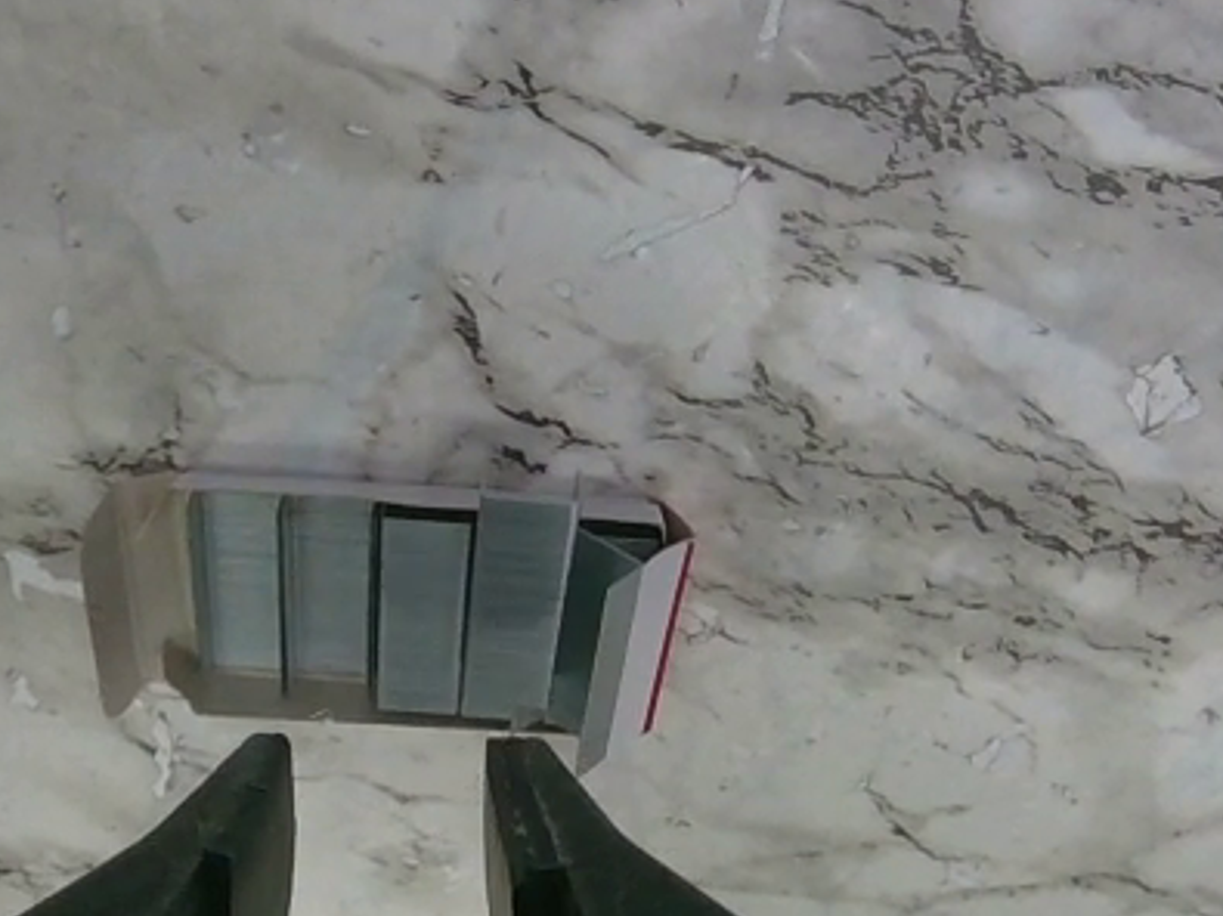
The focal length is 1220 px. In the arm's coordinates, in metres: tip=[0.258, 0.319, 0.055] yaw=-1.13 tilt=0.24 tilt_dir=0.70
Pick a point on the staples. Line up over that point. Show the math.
Staples: at (379, 611)
Where the gripper would land: (406, 611)
Offset right in the picture ≈ -0.004 m
Offset up in the picture ≈ 0.000 m
Picture right, in the arm's axes = (cos(yaw), sin(yaw)) = (cos(-1.13), sin(-1.13)) = (0.427, -0.904)
Picture up, in the arm's axes = (-sin(yaw), cos(yaw)) = (0.904, 0.427)
Move = offset right × picture right + offset up × picture up = -0.004 × (0.427, -0.904) + 0.000 × (0.904, 0.427) = (-0.002, 0.004) m
Target = tip + move = (0.258, 0.319) + (-0.002, 0.004) = (0.256, 0.323) m
Length of the move = √((-0.002)² + 0.004²) = 0.004 m
Lined up before the move (within 0.02 m)? 0.004 < 0.02, so yes
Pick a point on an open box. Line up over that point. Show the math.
Open box: at (116, 601)
Where the gripper would land: (406, 611)
Offset right in the picture ≈ -0.042 m
Offset up in the picture ≈ -0.001 m
Picture right, in the arm's axes = (cos(yaw), sin(yaw)) = (cos(-1.13), sin(-1.13)) = (0.427, -0.904)
Picture up, in the arm's axes = (-sin(yaw), cos(yaw)) = (0.904, 0.427)
Move = offset right × picture right + offset up × picture up = -0.042 × (0.427, -0.904) + (-0.001) × (0.904, 0.427) = (-0.019, 0.038) m
Target = tip + move = (0.258, 0.319) + (-0.019, 0.038) = (0.239, 0.357) m
Length of the move = √((-0.019)² + 0.038²) = 0.042 m
Lined up before the move (within 0.02 m)? 0.042 ≥ 0.02, so no
